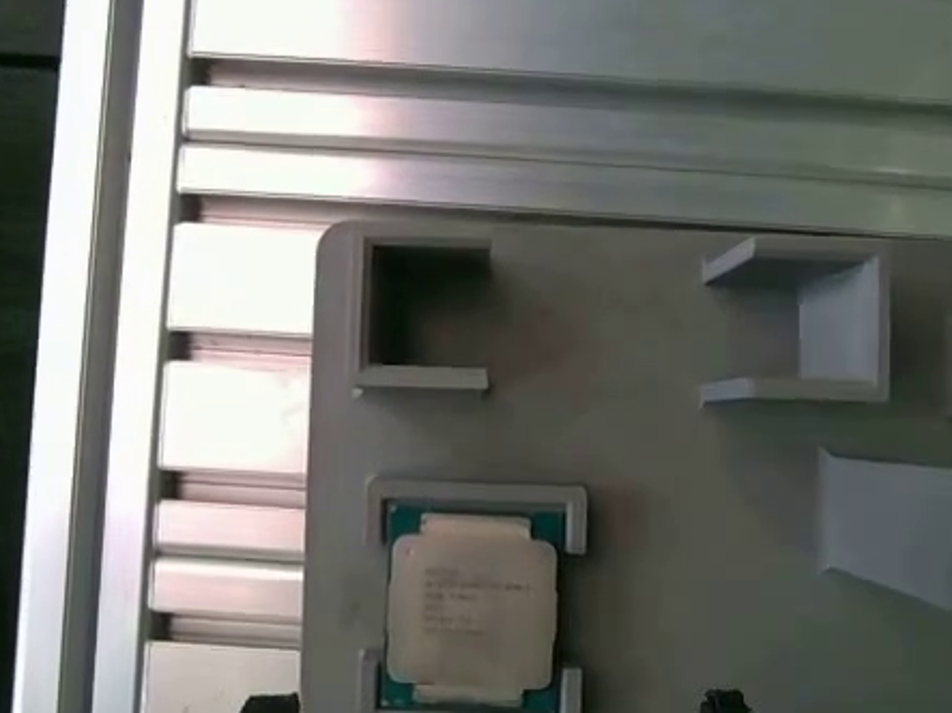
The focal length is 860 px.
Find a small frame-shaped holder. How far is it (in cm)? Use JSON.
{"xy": [811, 293], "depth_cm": 22.7}
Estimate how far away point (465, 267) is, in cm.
22.9
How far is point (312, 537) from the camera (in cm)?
23.3
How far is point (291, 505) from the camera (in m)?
0.24
